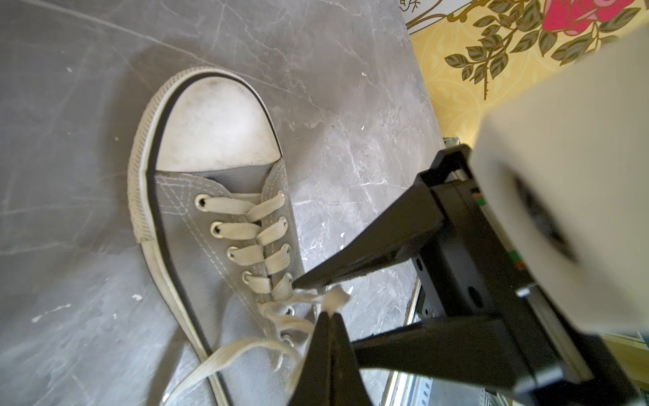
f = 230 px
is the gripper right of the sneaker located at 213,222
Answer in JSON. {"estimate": true}
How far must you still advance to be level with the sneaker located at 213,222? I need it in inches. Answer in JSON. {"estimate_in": 1.7}
